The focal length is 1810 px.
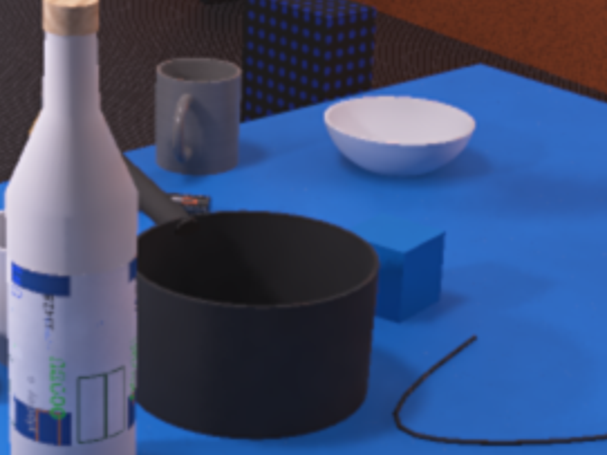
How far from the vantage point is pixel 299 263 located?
1298 millimetres

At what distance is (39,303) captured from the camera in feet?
3.419

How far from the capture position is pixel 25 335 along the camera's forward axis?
1.055 meters

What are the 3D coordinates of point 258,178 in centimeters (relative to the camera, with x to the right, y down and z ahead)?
(-4.0, -4.4, 163.4)

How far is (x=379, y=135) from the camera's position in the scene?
1.720 meters

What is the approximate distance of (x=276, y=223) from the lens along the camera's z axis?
1.293 metres

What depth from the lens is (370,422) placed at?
3.949ft

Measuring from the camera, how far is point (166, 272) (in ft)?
4.191

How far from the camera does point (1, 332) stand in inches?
49.06

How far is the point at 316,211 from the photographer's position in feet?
5.124
